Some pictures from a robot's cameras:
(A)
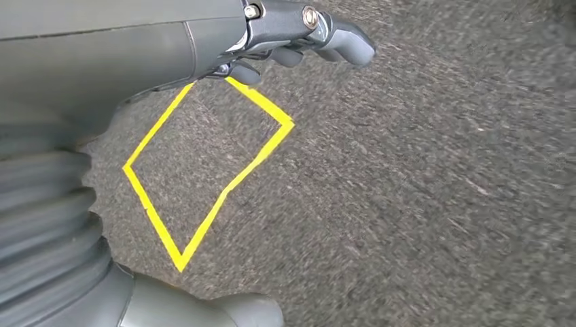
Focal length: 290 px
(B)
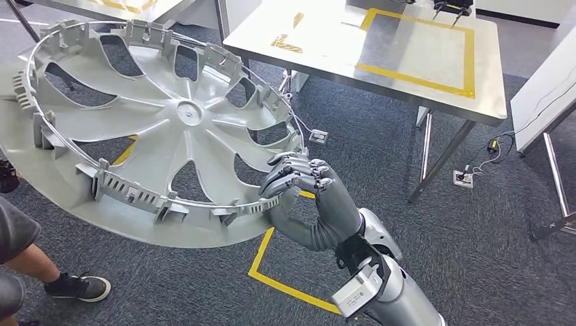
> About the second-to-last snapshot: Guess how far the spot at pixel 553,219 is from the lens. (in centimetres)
46.6 cm
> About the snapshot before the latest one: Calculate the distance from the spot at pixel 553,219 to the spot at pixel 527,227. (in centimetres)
3.8 cm
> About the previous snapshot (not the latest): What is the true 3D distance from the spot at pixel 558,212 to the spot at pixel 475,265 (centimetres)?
15.1 cm
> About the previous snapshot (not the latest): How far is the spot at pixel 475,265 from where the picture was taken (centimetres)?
49.3 cm
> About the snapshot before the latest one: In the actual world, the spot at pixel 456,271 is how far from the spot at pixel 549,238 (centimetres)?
14.6 cm
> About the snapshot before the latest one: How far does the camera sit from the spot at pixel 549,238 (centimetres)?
46.0 cm
